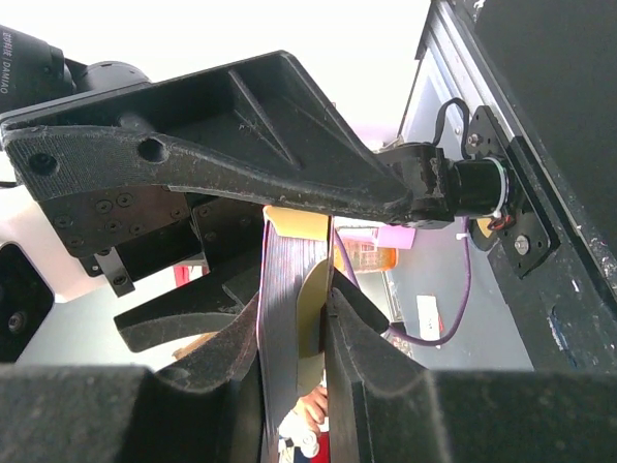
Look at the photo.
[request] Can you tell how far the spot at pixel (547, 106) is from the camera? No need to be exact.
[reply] 372 mm
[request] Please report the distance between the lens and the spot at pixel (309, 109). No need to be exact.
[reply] 149 mm
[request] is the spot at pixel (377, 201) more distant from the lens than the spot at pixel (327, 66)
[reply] no
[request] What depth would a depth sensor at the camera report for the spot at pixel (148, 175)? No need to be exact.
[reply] 131 mm
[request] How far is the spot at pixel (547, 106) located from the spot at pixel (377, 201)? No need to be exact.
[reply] 337 mm
